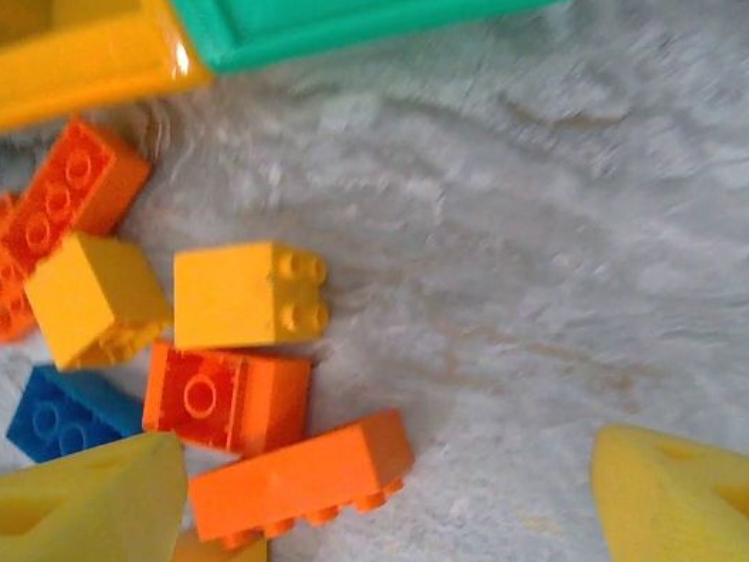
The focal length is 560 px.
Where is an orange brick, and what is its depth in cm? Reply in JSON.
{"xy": [356, 464], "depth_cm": 15.4}
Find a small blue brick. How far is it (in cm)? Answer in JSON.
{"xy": [70, 412], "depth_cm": 20.6}
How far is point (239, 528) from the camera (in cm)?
16.5
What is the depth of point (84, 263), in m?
0.199
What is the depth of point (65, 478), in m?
0.073
